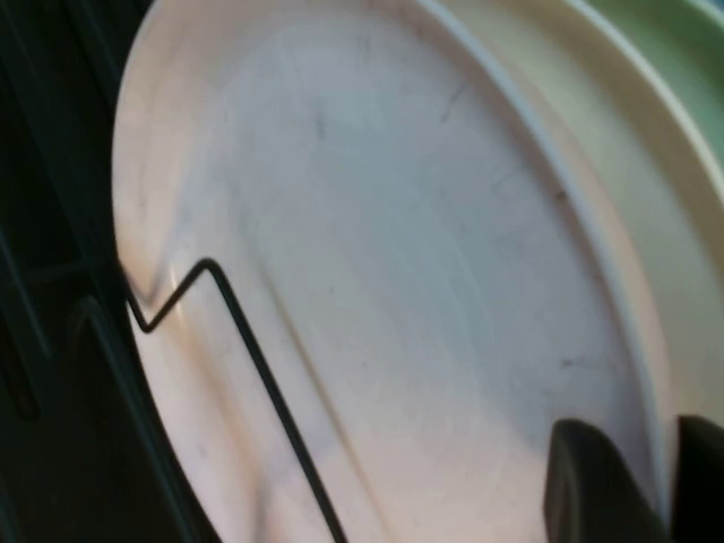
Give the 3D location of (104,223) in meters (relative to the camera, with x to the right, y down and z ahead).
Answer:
(-0.095, -0.022, 0.264)

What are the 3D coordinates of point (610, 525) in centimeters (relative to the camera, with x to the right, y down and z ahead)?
(3.1, 2.9, 8.2)

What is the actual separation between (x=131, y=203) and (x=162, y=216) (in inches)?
0.42

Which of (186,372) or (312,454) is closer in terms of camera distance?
(312,454)

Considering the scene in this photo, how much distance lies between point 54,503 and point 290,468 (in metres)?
0.079

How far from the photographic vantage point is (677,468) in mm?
108

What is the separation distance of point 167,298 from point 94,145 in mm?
83

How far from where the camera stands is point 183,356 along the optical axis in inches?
9.33

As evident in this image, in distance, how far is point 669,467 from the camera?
0.110 meters

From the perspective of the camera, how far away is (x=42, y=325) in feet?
0.794

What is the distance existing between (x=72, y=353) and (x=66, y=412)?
0.068 feet

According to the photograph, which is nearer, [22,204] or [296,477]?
[296,477]

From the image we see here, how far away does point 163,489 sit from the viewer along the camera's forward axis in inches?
9.45

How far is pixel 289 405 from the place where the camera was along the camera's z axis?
20.6 centimetres

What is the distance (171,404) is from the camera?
0.240m

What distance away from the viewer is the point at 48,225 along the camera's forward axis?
10.04 inches

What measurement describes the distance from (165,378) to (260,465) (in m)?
0.047

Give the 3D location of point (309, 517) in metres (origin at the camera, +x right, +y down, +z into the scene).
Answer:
(-0.014, 0.074, 0.214)

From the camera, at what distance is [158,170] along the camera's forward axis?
216 mm

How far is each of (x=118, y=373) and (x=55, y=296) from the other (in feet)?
0.117
